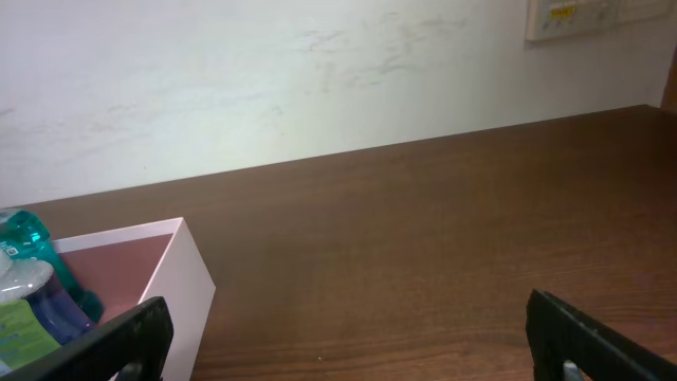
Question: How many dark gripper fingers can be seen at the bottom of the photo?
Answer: There are two dark gripper fingers.

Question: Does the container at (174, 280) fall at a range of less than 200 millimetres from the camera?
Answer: no

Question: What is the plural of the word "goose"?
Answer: Geese

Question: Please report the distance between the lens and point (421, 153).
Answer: 569 millimetres

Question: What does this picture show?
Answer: A brown wooden surface against a white wall, with a pale box holding bottles on the left and two dark gripper fingers at the bottom edge.

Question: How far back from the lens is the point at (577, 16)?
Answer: 528 millimetres

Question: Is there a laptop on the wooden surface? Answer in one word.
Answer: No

